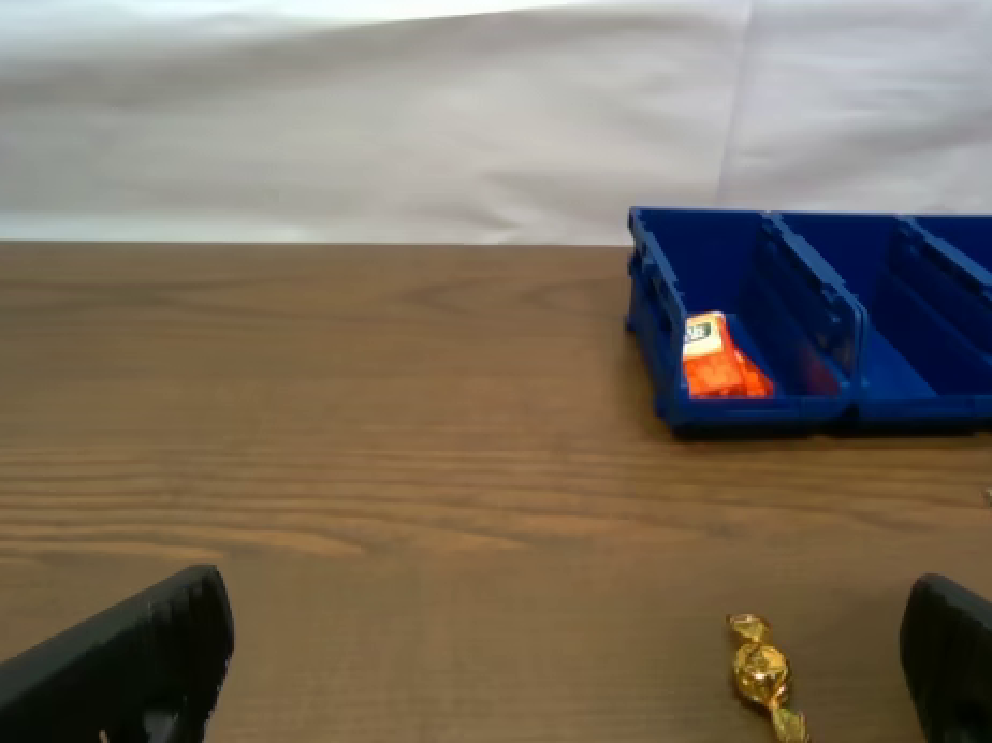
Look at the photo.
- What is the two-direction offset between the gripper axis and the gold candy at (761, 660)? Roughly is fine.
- Right 3 inches / down 6 inches.
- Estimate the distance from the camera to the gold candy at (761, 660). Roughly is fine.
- 10 inches.
